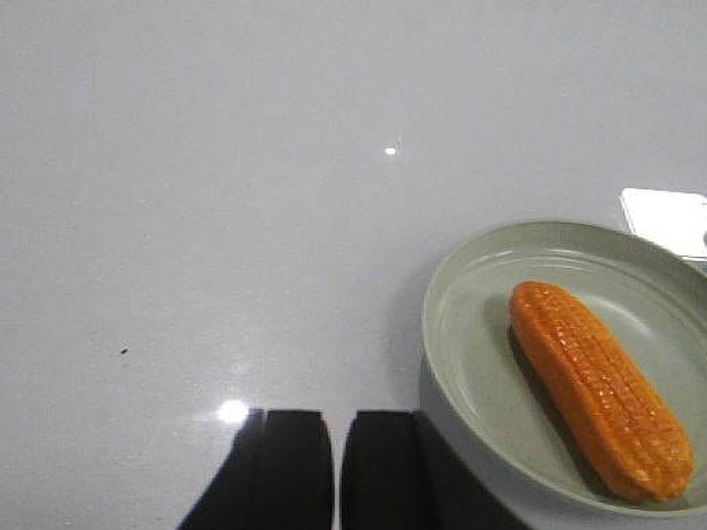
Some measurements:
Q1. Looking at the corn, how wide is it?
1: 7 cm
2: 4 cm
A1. 2: 4 cm

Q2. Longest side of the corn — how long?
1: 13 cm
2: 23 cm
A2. 1: 13 cm

